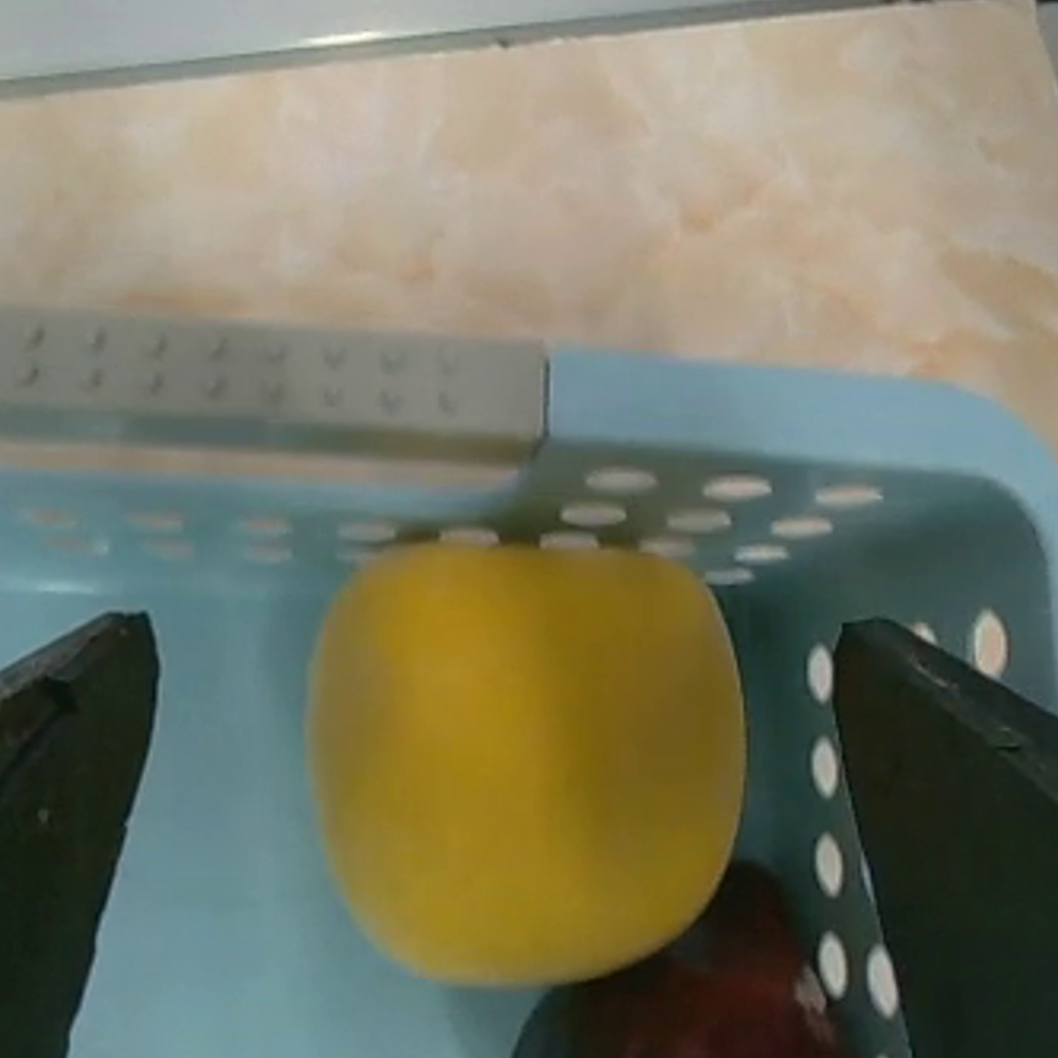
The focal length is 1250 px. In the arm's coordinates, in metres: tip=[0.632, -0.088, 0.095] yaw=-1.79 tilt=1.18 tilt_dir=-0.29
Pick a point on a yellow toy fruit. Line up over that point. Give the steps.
Yellow toy fruit: at (522, 710)
Where the gripper would land: (487, 658)
Error right in the picture ~ 0.004 m
Error up in the picture ~ -0.006 m
Picture right, in the arm's axes = (cos(yaw), sin(yaw)) = (cos(-1.79), sin(-1.79)) = (-0.217, -0.976)
Picture up, in the arm's axes = (-sin(yaw), cos(yaw)) = (0.976, -0.217)
Move = error right * picture right + error up * picture up = 0.004 * (-0.217, -0.976) + (-0.006) * (0.976, -0.217) = (-0.007, -0.003) m
Target = tip + move = (0.632, -0.088) + (-0.007, -0.003) = (0.625, -0.091) m
Length of the move = sqrt((-0.007)**2 + (-0.003)**2) = 0.008 m
Already lined up (within 0.02 m)? 0.008 < 0.02, so yes
